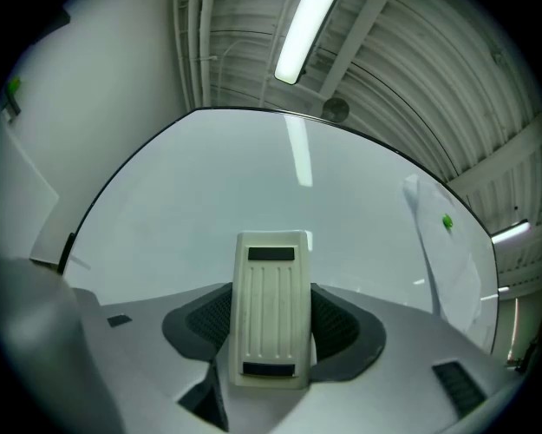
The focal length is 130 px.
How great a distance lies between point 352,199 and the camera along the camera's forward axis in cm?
15.1

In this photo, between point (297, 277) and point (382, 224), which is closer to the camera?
point (297, 277)

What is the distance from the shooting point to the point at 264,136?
8.84 inches

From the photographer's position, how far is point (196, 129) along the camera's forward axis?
0.881 feet

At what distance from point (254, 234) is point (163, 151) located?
1.041 ft

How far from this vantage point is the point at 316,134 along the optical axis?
0.749 ft

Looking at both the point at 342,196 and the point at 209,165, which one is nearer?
the point at 342,196

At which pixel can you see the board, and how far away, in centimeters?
[212, 188], 16.6 centimeters

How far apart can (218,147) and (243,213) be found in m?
0.15

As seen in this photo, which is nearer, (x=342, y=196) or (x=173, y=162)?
(x=342, y=196)

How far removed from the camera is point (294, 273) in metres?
0.08

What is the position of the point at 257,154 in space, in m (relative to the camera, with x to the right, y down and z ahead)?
(-0.022, -0.098, 0.197)

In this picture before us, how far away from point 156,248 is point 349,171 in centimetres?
28.3

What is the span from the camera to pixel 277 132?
0.762 ft

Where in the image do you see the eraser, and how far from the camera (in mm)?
(270,301), 73 mm

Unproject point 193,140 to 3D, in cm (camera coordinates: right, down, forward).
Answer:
(-16.9, -16.8, 24.0)

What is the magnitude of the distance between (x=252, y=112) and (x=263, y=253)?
37.0cm

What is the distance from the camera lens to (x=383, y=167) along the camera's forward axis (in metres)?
0.18

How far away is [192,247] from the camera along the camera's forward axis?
127mm
